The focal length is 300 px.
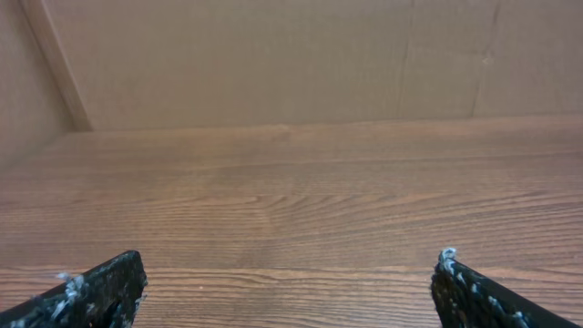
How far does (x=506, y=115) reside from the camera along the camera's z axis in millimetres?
588

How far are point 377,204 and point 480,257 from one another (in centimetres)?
12.3

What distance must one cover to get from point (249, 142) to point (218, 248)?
0.265 m

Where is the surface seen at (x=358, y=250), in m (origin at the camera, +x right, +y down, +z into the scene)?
(0.070, 0.091, 0.315)

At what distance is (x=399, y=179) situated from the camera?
1.386 feet

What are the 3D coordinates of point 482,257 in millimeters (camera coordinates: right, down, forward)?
(192, 94, 296)

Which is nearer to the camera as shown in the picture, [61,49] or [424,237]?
[424,237]

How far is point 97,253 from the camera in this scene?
1.105 feet

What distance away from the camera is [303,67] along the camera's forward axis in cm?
56.9

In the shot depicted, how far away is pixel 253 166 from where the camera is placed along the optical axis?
0.484m

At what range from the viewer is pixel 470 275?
0.255 feet

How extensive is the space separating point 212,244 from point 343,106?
389 mm

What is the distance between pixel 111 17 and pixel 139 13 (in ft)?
0.188

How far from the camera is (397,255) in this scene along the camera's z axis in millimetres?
306

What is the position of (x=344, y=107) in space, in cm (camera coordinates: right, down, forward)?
(10.6, -11.5, 60.3)

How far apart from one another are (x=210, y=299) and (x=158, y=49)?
491 mm

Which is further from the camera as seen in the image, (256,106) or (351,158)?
(256,106)

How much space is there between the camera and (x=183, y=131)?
0.630 meters

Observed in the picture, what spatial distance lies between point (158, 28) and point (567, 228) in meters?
0.682

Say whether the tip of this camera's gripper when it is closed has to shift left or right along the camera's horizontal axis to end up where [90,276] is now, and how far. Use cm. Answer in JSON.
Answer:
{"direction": "left", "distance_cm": 4.9}

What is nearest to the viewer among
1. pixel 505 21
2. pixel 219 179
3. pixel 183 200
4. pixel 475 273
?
pixel 475 273

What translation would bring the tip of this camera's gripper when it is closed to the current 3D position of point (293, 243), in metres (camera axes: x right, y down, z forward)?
(0.002, 0.055, 0.236)

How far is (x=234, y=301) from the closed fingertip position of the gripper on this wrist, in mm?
208

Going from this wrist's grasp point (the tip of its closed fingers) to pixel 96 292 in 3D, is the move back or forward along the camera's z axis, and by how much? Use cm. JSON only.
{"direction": "back", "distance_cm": 2.2}

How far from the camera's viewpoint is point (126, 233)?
364 mm

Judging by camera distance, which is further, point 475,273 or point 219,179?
point 219,179

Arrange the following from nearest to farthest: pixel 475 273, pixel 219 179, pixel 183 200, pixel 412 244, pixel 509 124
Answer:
pixel 475 273 < pixel 412 244 < pixel 183 200 < pixel 219 179 < pixel 509 124
